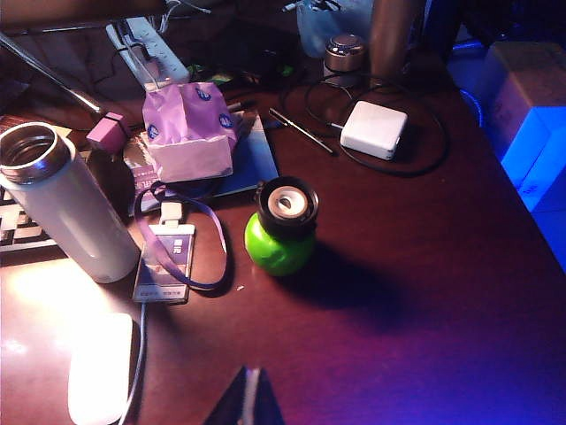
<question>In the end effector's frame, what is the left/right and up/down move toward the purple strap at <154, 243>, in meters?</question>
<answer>left: 0.164 m / down: 0.196 m</answer>
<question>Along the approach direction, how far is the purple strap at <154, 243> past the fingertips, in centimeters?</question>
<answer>about 35.3 cm</answer>
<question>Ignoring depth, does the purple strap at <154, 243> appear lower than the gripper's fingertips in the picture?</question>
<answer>no</answer>
